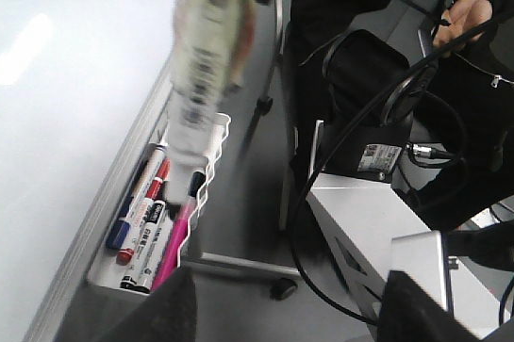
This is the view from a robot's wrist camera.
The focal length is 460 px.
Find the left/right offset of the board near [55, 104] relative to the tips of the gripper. Something like 6.8 inches left.
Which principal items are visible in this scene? Markers, a white tray, a white board, black cables
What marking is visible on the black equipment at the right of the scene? A white printed label
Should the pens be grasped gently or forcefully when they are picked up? Gently
